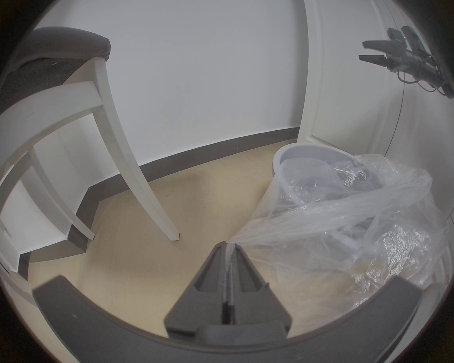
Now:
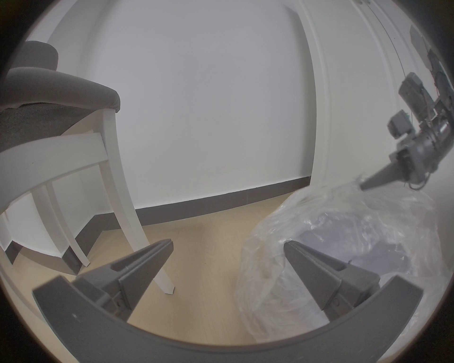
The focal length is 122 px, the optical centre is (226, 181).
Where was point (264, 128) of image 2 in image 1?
[253, 76]
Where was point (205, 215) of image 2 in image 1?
[198, 166]
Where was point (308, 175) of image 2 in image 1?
[297, 126]
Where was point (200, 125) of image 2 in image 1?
[186, 74]
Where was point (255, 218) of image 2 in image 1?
[246, 165]
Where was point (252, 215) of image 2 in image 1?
[243, 162]
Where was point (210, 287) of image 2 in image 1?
[211, 227]
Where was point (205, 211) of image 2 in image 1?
[198, 162]
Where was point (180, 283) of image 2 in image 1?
[184, 228]
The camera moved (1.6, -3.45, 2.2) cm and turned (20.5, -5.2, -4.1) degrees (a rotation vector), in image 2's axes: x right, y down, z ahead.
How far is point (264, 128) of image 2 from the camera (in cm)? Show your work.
In image 1: (253, 76)
Lens distortion: too large to triangulate
Depth ~ 58.6 cm
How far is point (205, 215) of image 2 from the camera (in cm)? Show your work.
In image 1: (198, 166)
Lens distortion: small
Corrected for the turn = (198, 166) rotated by (-20.5, 5.2, 4.1) degrees = (209, 209)
Shift in y = 209 - 215 = -6 px, too small to triangulate
Depth ~ 59.9 cm
